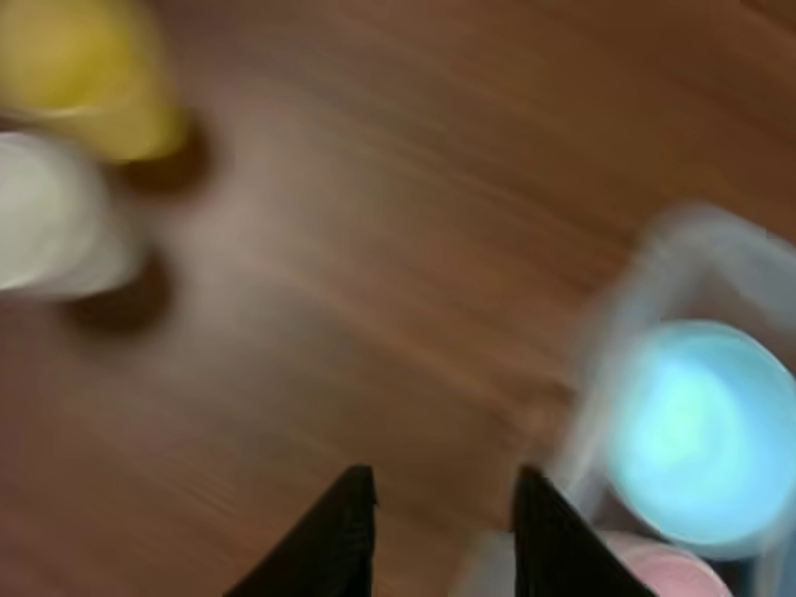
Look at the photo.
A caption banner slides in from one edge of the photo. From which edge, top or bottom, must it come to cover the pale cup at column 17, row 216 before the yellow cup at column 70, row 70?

bottom

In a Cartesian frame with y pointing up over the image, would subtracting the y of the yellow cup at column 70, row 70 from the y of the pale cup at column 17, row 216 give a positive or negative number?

negative

